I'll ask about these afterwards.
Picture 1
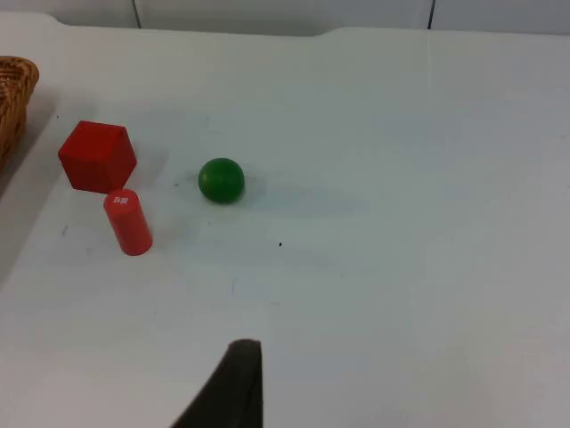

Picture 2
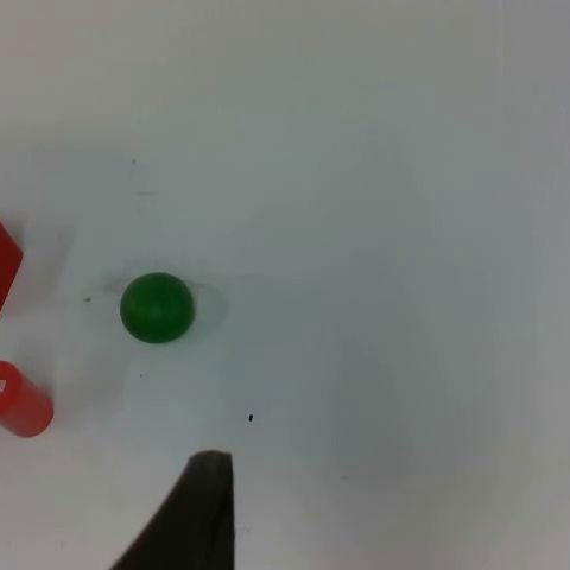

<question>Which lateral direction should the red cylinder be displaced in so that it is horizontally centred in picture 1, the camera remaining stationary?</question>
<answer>Right.</answer>
